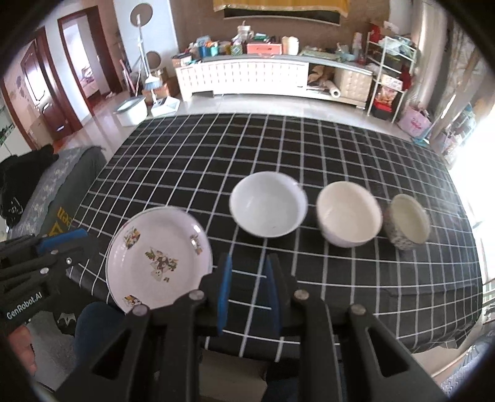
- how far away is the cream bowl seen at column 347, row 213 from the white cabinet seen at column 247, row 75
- Around 156.5 cm
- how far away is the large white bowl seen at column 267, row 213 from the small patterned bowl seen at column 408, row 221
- Around 26.8 cm
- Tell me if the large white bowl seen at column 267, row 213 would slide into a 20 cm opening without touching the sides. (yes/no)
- Yes
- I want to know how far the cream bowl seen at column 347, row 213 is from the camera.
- Around 29.8 cm
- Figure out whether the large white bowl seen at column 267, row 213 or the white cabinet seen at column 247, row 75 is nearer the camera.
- The large white bowl
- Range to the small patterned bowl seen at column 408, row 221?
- Around 25.6 cm
